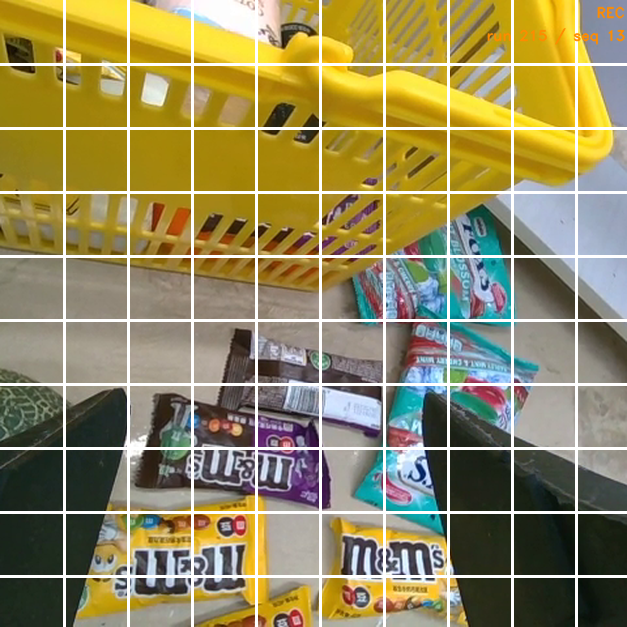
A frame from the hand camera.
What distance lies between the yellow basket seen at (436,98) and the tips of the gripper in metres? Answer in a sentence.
It measures 0.125 m.

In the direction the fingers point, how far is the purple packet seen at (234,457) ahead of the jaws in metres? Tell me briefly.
0.074 m along the approach axis.

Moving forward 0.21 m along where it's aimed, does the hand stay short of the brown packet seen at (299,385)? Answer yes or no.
no

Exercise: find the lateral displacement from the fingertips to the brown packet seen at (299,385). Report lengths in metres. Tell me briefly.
For the brown packet seen at (299,385): 0.008 m right.

